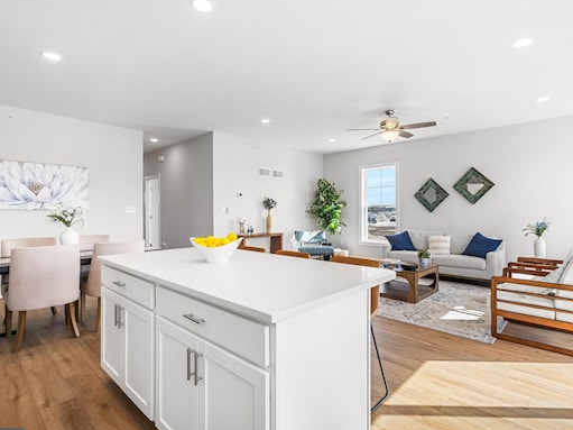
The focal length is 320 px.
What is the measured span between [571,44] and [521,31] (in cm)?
59

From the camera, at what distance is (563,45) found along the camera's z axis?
2640 millimetres

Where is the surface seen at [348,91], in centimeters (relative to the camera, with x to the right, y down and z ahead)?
(75, -149, 382)

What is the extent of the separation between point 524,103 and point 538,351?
3282 mm

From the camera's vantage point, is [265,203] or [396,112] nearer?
[396,112]

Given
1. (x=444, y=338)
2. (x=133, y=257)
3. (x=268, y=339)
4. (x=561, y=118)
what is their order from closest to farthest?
(x=268, y=339), (x=133, y=257), (x=444, y=338), (x=561, y=118)

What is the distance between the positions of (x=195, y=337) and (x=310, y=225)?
21.8 feet

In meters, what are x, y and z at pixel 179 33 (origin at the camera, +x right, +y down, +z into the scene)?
(-0.85, -1.47, 2.64)

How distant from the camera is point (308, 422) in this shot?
1.16 meters

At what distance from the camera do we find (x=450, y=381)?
2177 mm

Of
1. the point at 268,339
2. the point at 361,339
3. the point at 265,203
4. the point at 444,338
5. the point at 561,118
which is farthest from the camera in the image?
the point at 265,203

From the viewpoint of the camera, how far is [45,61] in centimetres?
319

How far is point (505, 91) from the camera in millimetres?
3734

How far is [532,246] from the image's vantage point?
5.12 meters

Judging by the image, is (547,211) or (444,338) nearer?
(444,338)

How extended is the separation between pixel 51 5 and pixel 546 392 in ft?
13.9

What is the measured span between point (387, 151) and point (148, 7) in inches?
223

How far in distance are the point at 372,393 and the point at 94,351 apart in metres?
2.27

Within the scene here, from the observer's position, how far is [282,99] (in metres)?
4.16

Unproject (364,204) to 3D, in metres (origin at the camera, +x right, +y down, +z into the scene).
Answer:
(1.88, -0.24, 7.50)

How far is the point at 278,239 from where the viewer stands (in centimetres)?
705

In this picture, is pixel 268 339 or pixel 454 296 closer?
pixel 268 339

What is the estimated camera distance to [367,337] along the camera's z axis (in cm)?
145
